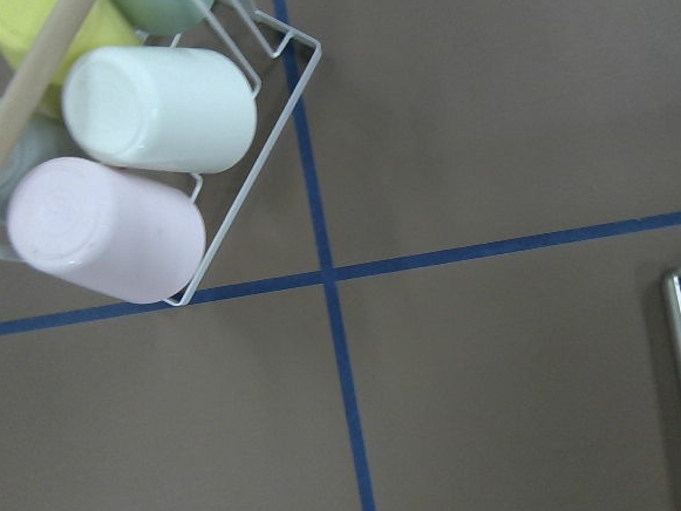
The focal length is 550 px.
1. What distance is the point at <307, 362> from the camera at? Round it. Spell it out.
forty-one centimetres
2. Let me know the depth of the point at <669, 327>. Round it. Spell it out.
thirty-nine centimetres
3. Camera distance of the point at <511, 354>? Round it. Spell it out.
forty centimetres
